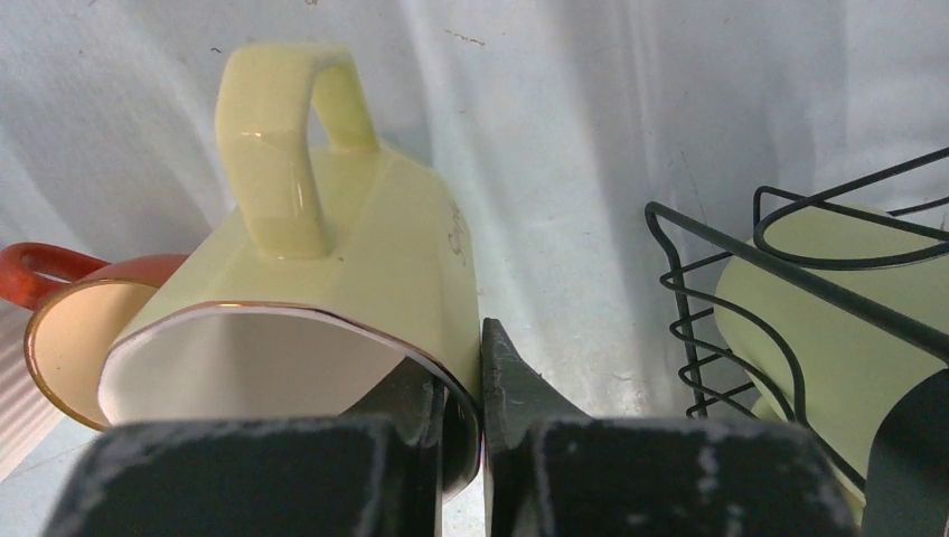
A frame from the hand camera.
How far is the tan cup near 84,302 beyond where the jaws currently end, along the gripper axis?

Around 10 millimeters

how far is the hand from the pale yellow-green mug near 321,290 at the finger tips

Around 69 millimeters

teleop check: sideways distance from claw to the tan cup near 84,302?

126 millimeters left

